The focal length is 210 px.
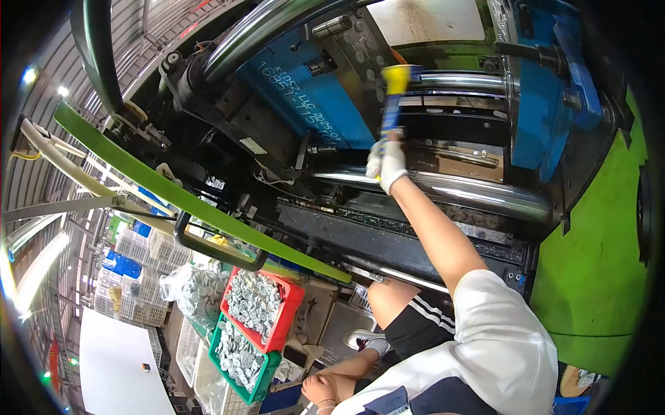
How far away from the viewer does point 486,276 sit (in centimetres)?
24.9

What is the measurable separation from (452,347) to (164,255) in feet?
9.590

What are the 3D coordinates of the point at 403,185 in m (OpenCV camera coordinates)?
(0.138, -0.051, 0.375)

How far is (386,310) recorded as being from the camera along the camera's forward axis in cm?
49.3

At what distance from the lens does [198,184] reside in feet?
4.793

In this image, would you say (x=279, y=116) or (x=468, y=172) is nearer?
(x=279, y=116)

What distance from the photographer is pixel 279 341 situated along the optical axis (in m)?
0.592

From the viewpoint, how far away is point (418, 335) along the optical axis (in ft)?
1.379

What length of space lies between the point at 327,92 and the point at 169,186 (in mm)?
340

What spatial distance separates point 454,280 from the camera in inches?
12.44

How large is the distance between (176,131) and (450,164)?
1.157 meters

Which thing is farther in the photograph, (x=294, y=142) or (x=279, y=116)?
(x=294, y=142)

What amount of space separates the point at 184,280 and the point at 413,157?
1155 mm

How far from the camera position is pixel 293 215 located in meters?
0.811

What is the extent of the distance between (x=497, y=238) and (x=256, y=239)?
20.54 inches

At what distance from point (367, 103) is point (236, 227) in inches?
14.73

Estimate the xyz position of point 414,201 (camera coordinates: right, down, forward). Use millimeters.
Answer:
(154, -21, 359)

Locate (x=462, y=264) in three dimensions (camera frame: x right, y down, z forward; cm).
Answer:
(23.1, 8.8, 30.9)

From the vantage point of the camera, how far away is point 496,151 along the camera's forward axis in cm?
58.9

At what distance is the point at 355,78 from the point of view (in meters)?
0.378
